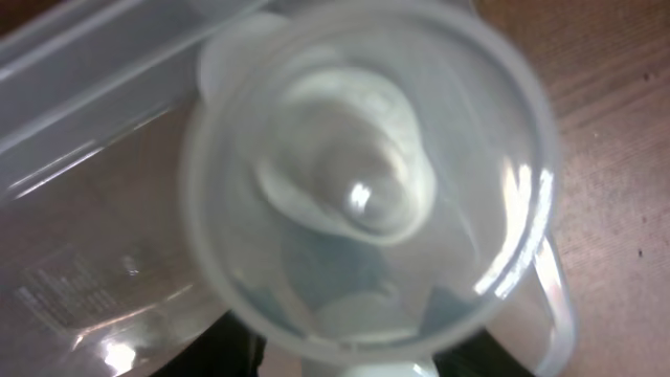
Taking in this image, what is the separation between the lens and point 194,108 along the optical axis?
0.530 feet

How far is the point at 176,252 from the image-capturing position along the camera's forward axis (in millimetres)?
182

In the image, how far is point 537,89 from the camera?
170 millimetres

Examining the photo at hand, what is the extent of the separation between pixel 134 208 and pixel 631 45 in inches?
10.41

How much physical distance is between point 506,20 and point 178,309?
22.9cm

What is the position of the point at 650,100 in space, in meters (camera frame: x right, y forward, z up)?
(0.168, 0.177, 0.046)

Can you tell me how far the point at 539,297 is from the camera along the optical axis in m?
0.209

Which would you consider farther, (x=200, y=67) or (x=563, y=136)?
(x=563, y=136)

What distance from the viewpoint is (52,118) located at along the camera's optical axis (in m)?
0.159

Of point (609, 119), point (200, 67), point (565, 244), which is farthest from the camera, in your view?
point (565, 244)

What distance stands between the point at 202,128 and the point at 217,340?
0.397 ft

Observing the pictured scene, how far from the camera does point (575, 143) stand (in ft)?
0.594

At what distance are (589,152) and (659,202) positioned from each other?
58 mm

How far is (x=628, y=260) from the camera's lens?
20.6cm

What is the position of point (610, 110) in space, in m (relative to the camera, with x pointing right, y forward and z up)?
(0.147, 0.177, 0.041)

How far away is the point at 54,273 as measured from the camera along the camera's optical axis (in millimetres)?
181

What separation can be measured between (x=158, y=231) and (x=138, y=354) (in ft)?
0.267

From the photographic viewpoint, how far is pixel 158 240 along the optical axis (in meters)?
0.179

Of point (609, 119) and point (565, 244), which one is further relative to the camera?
point (565, 244)

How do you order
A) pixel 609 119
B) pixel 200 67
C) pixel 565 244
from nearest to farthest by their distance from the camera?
1. pixel 200 67
2. pixel 609 119
3. pixel 565 244

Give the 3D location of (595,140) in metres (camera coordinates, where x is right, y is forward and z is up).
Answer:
(0.142, 0.182, 0.025)

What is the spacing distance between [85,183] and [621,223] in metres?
0.296
